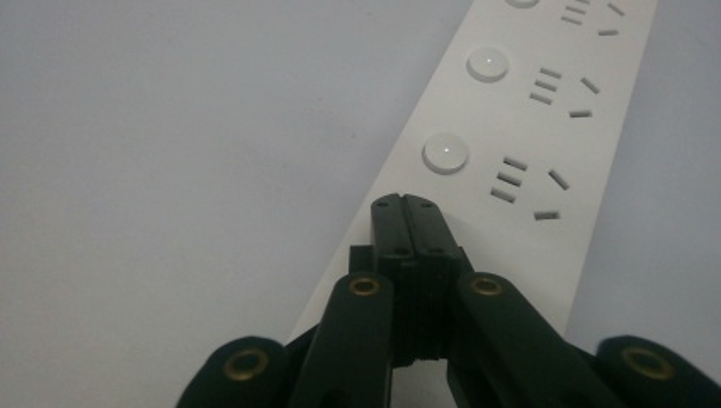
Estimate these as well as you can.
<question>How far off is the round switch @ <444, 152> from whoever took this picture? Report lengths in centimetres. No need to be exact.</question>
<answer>around 13 centimeters</answer>
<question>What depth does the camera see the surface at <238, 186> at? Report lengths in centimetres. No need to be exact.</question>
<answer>around 16 centimeters</answer>
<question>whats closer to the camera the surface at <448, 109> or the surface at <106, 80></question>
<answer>the surface at <448, 109></answer>
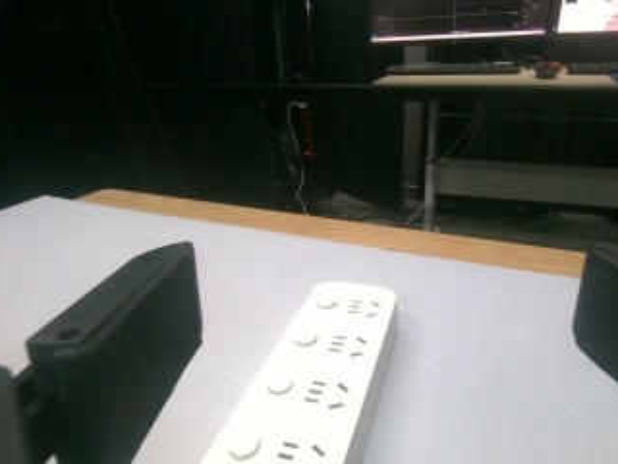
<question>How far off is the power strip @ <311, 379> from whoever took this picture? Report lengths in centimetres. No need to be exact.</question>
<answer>around 25 centimeters</answer>
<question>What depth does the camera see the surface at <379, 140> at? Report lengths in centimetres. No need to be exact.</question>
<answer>around 204 centimeters</answer>
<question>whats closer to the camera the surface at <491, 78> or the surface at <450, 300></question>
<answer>the surface at <450, 300></answer>
